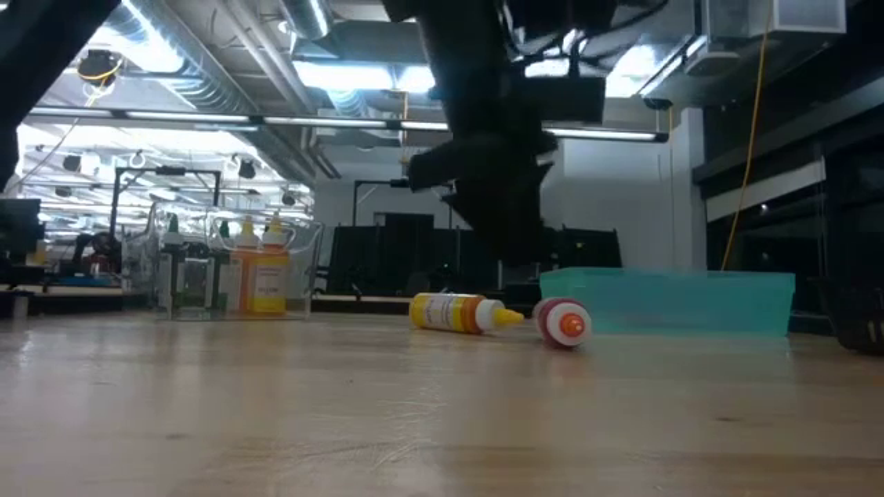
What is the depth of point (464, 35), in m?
0.299
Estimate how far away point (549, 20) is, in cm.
30.7
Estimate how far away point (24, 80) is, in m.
0.371
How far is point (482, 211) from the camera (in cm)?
31.7
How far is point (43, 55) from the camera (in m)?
0.371
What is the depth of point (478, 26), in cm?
30.0
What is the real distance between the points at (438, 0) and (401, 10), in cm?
3.5
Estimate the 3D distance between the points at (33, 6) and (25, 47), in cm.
3.3
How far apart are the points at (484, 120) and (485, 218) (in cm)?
6.7
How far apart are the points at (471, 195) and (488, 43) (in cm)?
10.2
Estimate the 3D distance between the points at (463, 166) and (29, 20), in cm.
37.4
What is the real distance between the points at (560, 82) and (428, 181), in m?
0.107
